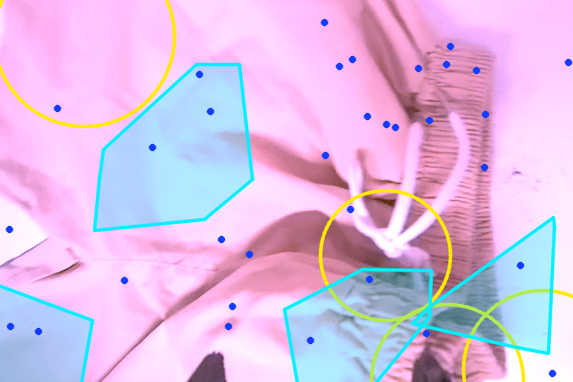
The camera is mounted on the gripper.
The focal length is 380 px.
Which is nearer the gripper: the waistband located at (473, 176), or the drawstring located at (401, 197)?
the drawstring
